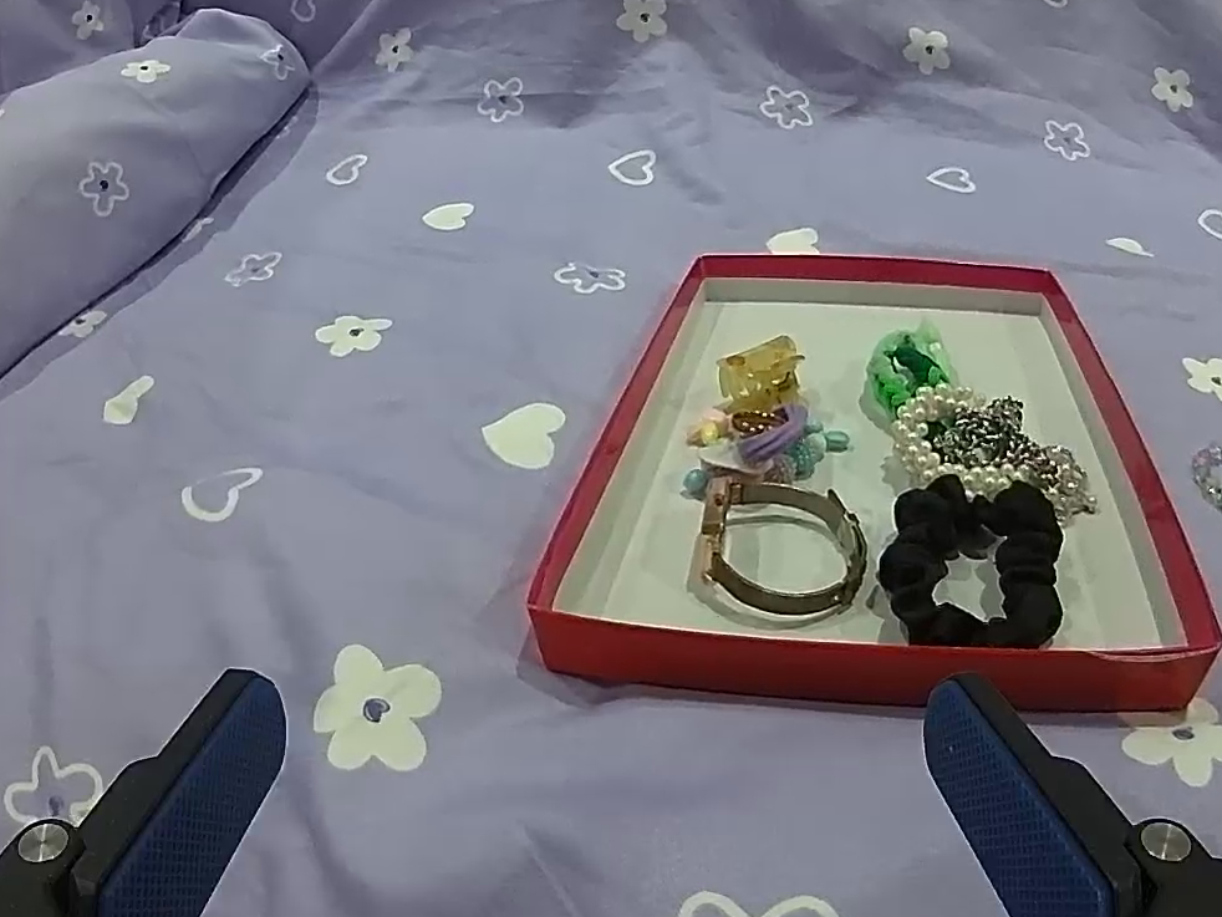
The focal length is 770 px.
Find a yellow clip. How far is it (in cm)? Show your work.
Position in the image: (760, 376)
Edges: (721, 395), (800, 362)
Apparent size = √((800 − 721)² + (395 − 362)²) = 86 px
Physical size ≈ 3.8 cm
Distance from the camera = focal length × physical size / apparent size = 770 × 3.8 / 86 = 34.0 cm
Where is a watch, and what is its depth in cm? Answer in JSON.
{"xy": [780, 555], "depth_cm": 26.5}
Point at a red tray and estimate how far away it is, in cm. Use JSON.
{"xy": [858, 670], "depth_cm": 19.5}
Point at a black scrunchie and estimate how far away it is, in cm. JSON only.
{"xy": [973, 561], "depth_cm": 24.3}
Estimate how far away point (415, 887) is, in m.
0.172
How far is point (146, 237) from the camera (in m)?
0.512
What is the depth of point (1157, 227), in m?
0.449
